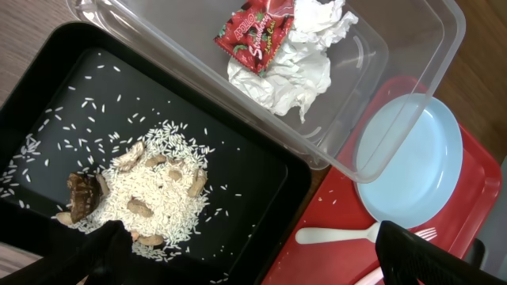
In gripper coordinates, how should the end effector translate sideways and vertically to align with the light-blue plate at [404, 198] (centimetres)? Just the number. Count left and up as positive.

[-22, -16]

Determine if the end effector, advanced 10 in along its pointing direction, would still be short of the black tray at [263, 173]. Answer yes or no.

No

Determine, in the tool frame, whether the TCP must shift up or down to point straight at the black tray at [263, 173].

down

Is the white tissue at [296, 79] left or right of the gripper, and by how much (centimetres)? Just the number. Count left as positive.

-5

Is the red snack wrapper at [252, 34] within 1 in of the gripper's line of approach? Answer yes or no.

No

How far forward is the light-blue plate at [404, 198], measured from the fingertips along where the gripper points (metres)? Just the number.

0.23

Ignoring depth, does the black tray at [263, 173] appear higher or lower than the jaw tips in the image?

Higher

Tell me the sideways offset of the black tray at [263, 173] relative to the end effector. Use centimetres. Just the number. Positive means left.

-1

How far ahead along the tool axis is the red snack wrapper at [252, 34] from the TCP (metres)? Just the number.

0.20

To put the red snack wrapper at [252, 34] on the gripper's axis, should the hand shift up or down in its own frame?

up

